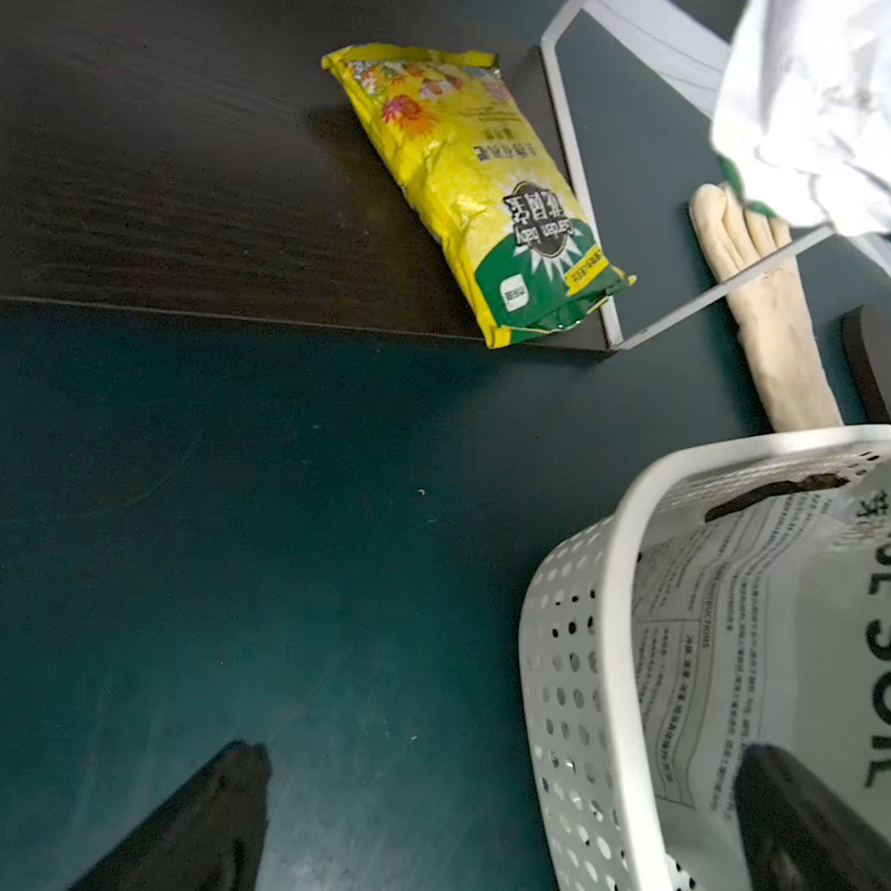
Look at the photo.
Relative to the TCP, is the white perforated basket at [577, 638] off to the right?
Yep
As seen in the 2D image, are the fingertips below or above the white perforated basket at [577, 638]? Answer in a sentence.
In the 2D image, the fingertips are below the white perforated basket at [577, 638].
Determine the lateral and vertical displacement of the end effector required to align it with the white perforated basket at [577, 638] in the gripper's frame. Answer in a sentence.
To line the gripper up with the white perforated basket at [577, 638] in its own frame, it should move 3 cm to the right and 4 cm down.
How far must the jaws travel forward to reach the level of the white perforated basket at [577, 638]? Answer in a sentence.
Only counting the approach direction, the white perforated basket at [577, 638] is forward of the fingertip plane by 8 cm.
